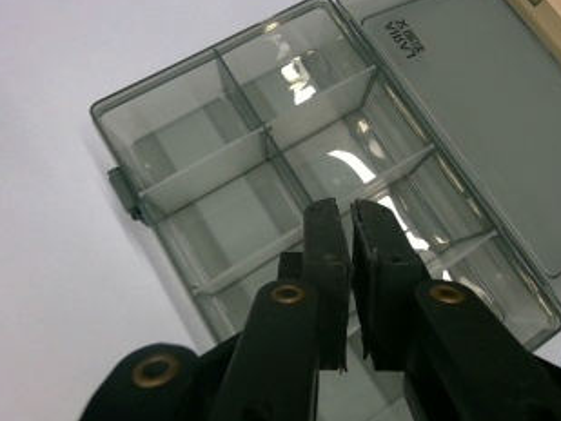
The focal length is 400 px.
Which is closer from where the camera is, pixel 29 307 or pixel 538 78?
pixel 29 307

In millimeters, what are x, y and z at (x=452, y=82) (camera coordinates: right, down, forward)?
(101, -75, 222)

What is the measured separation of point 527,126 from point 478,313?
20.7 centimetres

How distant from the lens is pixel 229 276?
17.7 cm

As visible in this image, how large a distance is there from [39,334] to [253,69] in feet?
0.579

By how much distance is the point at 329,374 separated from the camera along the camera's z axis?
0.640 feet

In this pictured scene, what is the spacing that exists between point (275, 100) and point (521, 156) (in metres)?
0.146

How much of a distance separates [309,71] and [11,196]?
0.177m

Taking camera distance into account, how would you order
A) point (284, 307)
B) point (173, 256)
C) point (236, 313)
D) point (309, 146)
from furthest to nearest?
point (309, 146) > point (236, 313) > point (173, 256) > point (284, 307)

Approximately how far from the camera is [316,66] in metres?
0.235

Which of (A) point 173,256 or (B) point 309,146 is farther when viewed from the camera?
(B) point 309,146

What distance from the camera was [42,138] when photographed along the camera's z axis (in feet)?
0.745

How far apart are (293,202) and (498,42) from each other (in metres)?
0.162

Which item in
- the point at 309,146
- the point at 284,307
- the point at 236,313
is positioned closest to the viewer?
the point at 284,307

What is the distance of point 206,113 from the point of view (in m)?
0.229

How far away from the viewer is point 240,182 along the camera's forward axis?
0.218m

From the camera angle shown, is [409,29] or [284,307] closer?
[284,307]

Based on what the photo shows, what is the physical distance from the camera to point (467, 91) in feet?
0.728

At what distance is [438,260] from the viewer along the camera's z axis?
7.52 inches

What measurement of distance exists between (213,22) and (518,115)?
0.192 metres

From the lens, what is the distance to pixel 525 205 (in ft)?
0.680

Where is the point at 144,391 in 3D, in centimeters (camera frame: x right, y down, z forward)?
(-1.8, 2.4, 5.4)

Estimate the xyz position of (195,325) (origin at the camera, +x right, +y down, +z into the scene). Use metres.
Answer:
(-0.042, 0.058, 0.203)
